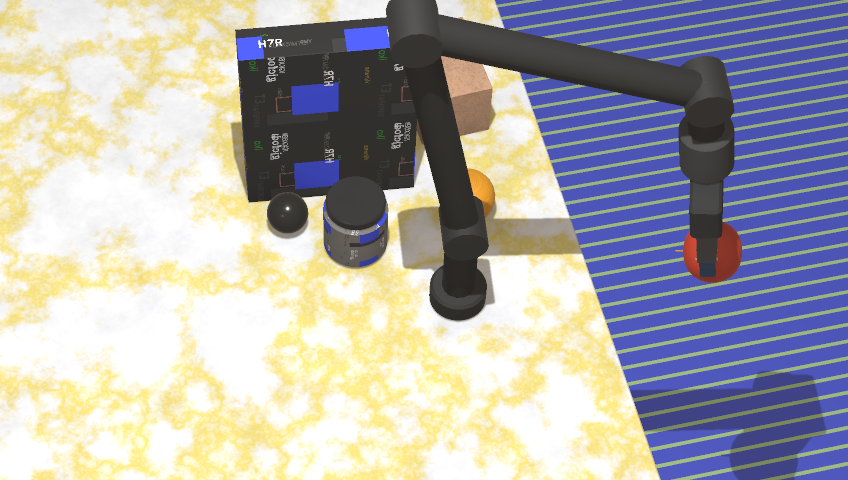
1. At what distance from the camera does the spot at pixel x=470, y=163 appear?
The camera is 2.75 m from the spot at pixel x=470, y=163.
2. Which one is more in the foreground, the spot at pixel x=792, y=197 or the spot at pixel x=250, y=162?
The spot at pixel x=250, y=162.
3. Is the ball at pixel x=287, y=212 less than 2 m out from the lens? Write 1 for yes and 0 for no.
0
